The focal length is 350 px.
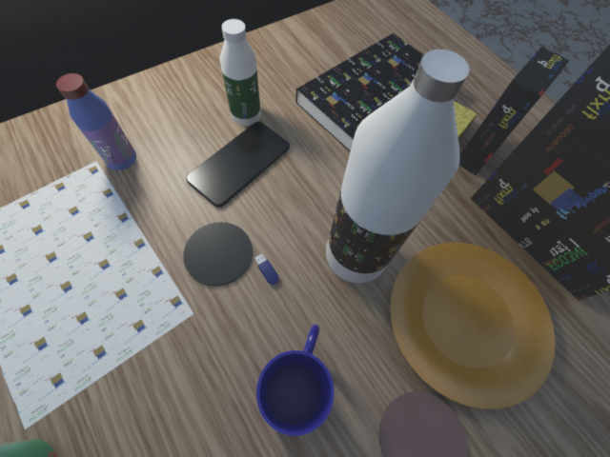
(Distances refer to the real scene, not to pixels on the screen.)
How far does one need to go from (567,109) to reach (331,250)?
297 millimetres

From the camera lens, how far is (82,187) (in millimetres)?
526

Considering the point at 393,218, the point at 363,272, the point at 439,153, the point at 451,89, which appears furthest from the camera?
the point at 363,272

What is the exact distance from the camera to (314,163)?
1.853ft

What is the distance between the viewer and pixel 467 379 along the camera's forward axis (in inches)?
16.61

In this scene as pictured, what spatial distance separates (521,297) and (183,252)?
460 millimetres

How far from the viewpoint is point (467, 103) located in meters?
0.64

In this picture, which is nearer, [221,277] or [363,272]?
[363,272]

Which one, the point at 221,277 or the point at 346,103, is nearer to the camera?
the point at 221,277

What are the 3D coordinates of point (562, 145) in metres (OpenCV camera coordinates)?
(0.286, -0.092, 0.390)

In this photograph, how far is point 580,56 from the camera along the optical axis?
68.50 inches

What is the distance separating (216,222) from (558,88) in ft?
6.03

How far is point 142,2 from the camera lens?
26.56 inches

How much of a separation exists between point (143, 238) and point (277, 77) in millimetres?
374

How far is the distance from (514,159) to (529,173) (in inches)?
1.00

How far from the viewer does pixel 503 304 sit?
1.547 feet

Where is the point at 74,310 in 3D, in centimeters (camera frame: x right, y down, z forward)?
(-29.2, 10.4, 44.6)

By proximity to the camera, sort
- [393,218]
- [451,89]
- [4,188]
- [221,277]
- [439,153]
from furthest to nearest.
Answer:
[4,188] → [221,277] → [393,218] → [439,153] → [451,89]

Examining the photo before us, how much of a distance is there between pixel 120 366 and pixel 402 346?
1.118 feet

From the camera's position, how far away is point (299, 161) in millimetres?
565

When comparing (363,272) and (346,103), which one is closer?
(363,272)

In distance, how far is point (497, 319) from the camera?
0.46 meters

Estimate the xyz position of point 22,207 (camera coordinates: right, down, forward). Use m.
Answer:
(-0.407, -0.031, 0.506)
